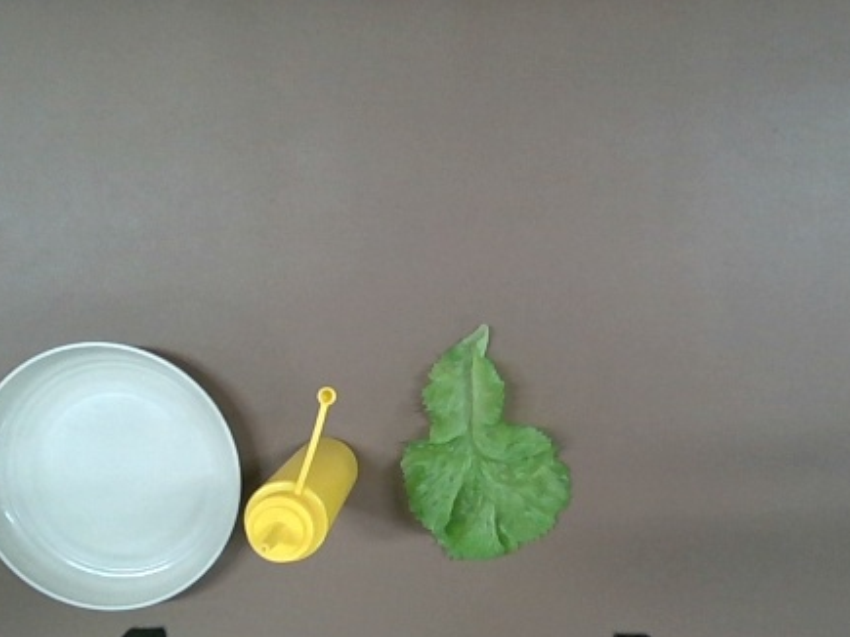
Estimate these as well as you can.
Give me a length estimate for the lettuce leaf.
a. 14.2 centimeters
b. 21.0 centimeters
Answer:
a
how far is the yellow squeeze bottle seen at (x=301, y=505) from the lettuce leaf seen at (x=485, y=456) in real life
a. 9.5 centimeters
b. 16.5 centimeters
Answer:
b
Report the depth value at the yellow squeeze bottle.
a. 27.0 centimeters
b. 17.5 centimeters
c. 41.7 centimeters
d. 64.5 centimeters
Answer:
c
